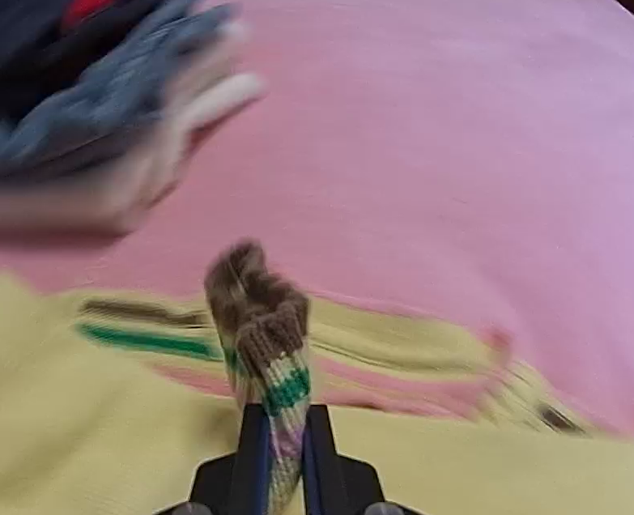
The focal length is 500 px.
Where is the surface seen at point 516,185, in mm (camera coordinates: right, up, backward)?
(150, 55, -349)

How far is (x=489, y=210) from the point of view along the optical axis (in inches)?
12.79

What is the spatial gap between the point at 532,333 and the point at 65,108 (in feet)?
0.914

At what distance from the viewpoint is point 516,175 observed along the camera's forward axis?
1.180 feet

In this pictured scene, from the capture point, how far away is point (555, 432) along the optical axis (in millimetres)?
194

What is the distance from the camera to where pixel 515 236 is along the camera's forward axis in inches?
12.11

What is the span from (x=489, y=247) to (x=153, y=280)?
202 mm

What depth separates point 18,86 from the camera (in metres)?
0.239

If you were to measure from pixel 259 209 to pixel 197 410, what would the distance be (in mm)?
162

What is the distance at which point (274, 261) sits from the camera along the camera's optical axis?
0.278m

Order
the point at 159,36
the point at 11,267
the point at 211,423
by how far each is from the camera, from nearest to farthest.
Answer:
the point at 211,423
the point at 11,267
the point at 159,36

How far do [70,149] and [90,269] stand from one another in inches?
2.75

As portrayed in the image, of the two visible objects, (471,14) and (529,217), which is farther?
(471,14)

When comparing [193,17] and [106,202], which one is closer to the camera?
[106,202]

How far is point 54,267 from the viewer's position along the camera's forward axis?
263 millimetres

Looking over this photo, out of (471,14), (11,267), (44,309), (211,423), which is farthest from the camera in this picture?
(471,14)

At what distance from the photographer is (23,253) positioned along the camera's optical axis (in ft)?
0.887

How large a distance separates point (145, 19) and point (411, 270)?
24.7 centimetres

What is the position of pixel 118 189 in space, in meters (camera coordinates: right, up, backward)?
(-0.117, 0.042, -0.275)

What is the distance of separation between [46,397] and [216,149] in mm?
240

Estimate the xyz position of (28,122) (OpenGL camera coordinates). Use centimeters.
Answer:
(-15.9, 7.8, -23.5)

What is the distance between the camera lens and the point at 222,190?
12.89 inches

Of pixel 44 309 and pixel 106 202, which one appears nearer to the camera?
pixel 44 309
